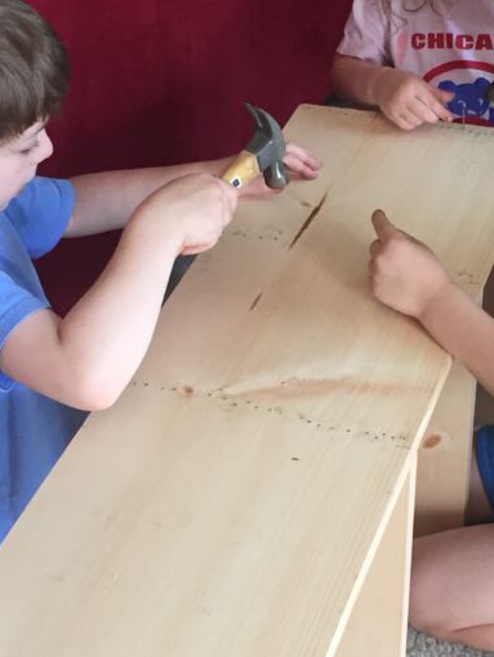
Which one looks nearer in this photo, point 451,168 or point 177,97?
point 451,168

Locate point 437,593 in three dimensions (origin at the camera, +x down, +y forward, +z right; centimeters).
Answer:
(28, 126, 20)

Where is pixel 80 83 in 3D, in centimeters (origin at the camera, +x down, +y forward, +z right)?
(-29, 145, -19)

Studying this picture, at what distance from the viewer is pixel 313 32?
2028mm

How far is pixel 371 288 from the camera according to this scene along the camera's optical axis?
107 centimetres

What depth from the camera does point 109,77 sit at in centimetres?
151

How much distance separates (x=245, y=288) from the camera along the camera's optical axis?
110 cm

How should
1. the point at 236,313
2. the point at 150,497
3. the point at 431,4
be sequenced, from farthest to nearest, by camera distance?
1. the point at 431,4
2. the point at 236,313
3. the point at 150,497

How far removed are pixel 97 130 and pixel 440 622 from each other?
0.71m

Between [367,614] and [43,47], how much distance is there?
22.1 inches

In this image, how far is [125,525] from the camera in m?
0.87

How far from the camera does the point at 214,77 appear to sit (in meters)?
1.76

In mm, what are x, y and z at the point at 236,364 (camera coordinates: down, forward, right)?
(30, 1007, -8)

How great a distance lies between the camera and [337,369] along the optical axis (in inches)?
39.1

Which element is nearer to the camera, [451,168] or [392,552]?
[392,552]

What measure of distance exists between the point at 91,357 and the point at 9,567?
0.16 metres

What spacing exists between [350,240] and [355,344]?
0.51 feet

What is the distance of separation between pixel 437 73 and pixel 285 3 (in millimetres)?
505

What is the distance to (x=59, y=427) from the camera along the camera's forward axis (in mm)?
1210

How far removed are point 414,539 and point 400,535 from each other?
36cm

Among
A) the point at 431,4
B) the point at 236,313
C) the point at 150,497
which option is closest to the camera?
the point at 150,497

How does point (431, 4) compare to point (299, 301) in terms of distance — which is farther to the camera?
point (431, 4)

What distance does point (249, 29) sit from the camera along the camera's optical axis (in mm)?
1824
